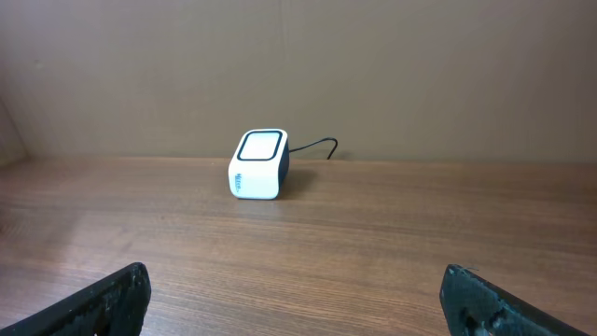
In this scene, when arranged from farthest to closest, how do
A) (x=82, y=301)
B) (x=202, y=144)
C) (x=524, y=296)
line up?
(x=202, y=144) → (x=524, y=296) → (x=82, y=301)

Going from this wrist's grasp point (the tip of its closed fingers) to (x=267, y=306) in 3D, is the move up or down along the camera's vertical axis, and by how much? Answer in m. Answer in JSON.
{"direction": "down", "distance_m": 0.112}

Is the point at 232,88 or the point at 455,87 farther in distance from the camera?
the point at 232,88

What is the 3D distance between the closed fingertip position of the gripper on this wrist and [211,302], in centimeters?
27.7

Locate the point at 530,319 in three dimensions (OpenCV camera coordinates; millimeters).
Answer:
(48, 31, 61)

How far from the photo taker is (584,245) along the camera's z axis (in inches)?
13.88

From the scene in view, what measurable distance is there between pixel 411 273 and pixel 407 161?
0.331 m

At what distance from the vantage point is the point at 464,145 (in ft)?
1.910

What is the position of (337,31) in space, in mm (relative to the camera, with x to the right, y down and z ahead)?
(76, -249, 554)

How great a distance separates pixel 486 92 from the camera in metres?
0.534

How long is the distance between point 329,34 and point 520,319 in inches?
22.41

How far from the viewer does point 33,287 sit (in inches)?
14.90

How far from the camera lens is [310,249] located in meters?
0.393

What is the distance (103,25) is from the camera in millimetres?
667

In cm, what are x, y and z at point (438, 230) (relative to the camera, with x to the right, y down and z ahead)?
(19.2, 8.4, 40.3)

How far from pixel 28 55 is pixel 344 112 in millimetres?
801

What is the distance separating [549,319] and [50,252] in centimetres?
57.2

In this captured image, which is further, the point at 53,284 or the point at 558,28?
the point at 558,28

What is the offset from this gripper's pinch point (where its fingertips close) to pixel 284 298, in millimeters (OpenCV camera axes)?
(-11, 106, 231)

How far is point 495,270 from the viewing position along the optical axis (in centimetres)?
33.0

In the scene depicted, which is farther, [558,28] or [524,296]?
[558,28]

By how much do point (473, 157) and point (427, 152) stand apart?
0.084m

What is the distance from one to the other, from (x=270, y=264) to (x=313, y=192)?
18.3 centimetres

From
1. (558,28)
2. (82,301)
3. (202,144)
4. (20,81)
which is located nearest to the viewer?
(82,301)

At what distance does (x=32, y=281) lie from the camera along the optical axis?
390mm

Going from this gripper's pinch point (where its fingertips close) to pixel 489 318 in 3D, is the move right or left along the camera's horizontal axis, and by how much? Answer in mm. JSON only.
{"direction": "right", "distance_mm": 47}

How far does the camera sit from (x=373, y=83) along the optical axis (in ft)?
1.893
